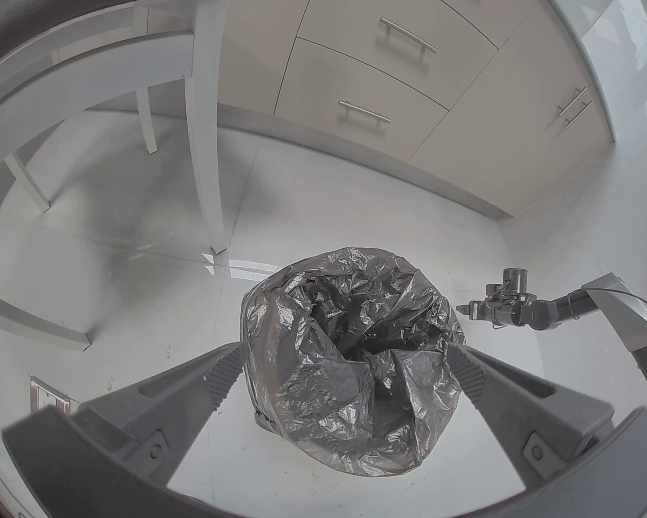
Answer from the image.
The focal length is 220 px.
Q: Report the depth value at the spot at x=423, y=52. Use centimetres. Round it. Spell it out.
A: Thirty-three centimetres.
Q: need distance the spot at x=423, y=52 to the spot at x=273, y=378
Use centimetres. Round it. Spell it out.
A: Sixty-six centimetres.
Q: how far away is the spot at x=526, y=130 from the camera in this shot
Use centimetres. Round it. Spell it out.
A: Forty-five centimetres.
Q: Which is closer to where the photo was taken from, the spot at x=326, y=422 or the spot at x=361, y=84?
A: The spot at x=326, y=422.
Q: Which lies at the greater depth: the spot at x=166, y=316 or the spot at x=300, y=73?
A: The spot at x=300, y=73.
Q: Less than 10 centimetres between the lens and the spot at x=273, y=378?
A: No.
